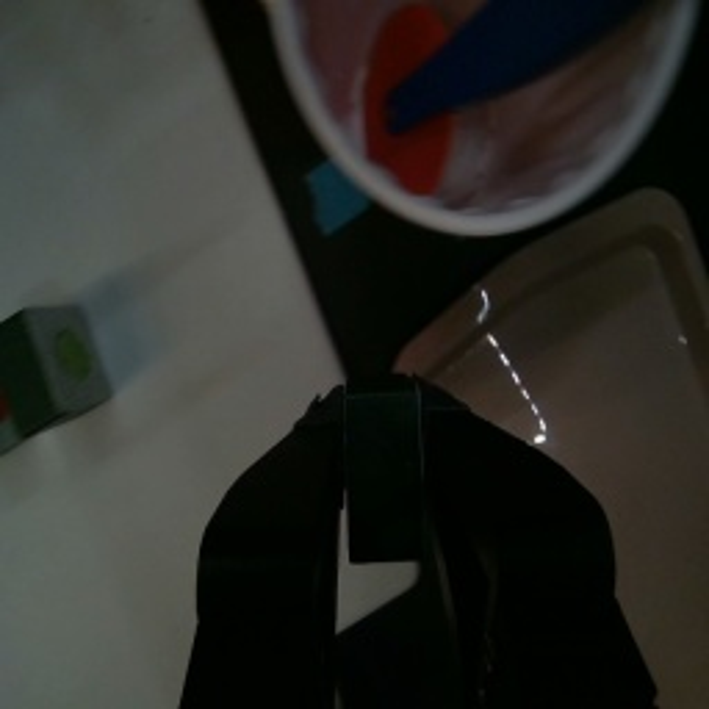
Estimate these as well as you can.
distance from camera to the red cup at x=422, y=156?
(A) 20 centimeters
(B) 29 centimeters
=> A
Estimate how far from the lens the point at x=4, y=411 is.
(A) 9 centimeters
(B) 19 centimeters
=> B
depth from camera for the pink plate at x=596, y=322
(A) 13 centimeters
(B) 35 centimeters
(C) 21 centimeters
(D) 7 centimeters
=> C
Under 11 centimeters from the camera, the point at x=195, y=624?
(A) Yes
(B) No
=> B
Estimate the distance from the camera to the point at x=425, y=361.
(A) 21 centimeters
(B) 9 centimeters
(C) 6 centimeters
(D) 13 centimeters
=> A
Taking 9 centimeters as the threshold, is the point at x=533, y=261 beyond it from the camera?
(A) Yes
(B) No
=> A
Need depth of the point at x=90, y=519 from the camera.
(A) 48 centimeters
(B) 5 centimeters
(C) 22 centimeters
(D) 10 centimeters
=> C
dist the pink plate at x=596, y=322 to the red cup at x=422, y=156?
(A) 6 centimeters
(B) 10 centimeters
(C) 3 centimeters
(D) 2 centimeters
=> B
